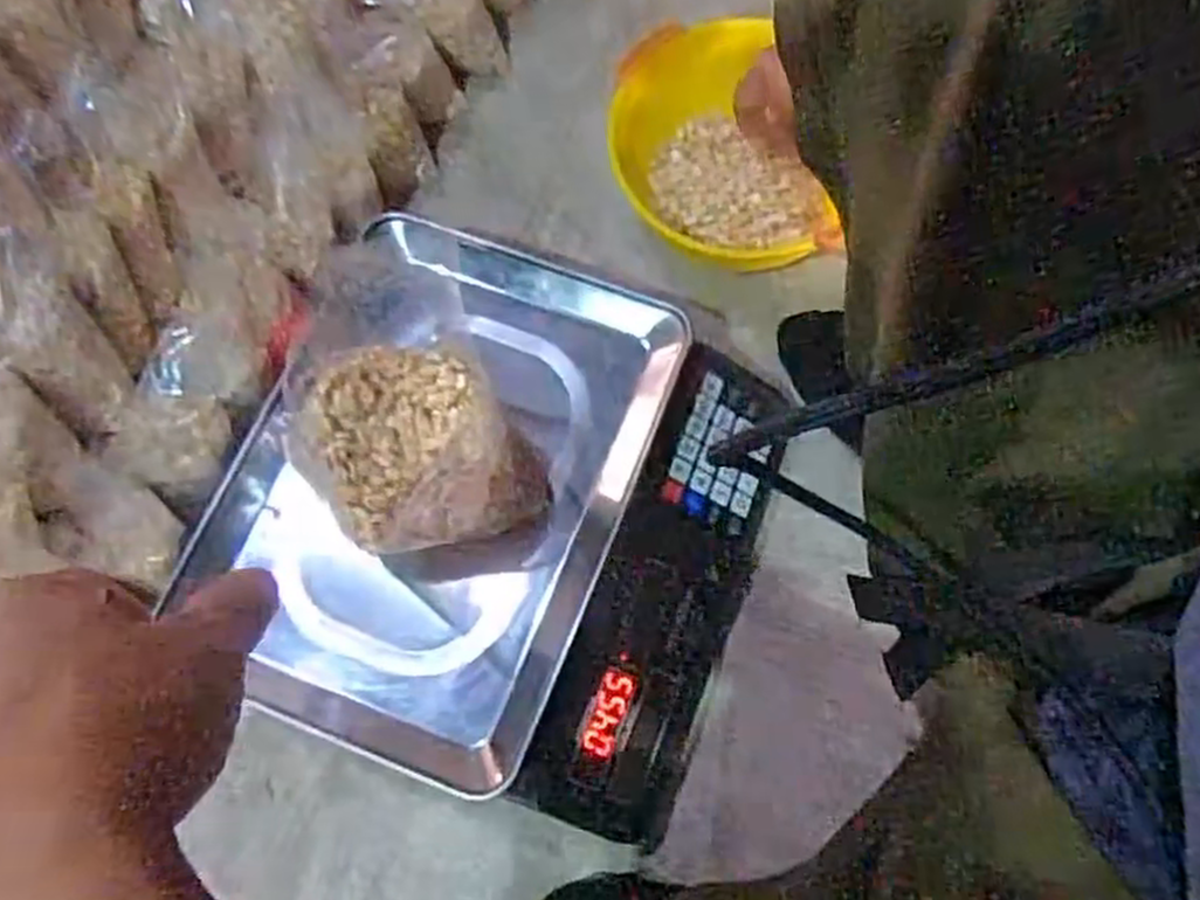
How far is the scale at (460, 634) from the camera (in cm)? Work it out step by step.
Opposite edges: (239, 442), (731, 630)
Physical span: about 33.8 cm
Apparent span = sqrt((731 - 239)^2 + (630 - 442)^2) = 527 px
Focal length: about 910 px
Distance = focal length * physical span / apparent span = 910 * 33.8 / 527 = 58.4 cm
